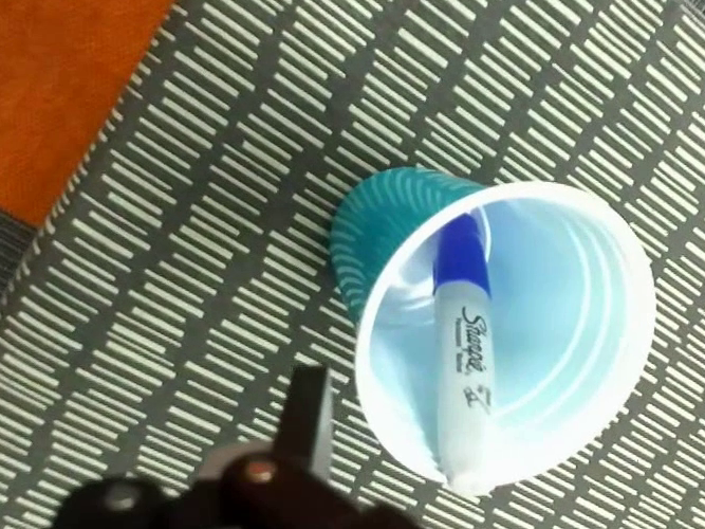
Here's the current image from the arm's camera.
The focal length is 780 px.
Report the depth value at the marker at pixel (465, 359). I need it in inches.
about 10 inches
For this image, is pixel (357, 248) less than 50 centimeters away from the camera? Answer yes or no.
yes
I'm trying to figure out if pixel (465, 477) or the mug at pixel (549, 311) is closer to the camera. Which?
pixel (465, 477)
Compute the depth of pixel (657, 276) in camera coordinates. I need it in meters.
about 0.37 meters
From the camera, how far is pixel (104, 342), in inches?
about 13 inches
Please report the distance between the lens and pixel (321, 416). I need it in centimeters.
about 13 centimeters
